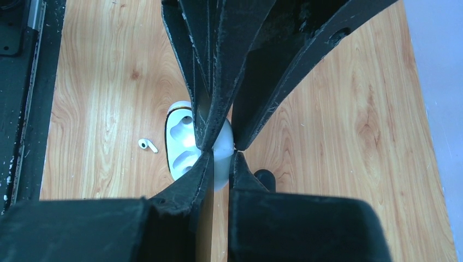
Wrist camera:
**Question:** Please say distance from gripper finger tip until the open charging case at (183, 143). (in centimeters) Leave out the unit.
**Answer:** 2.5

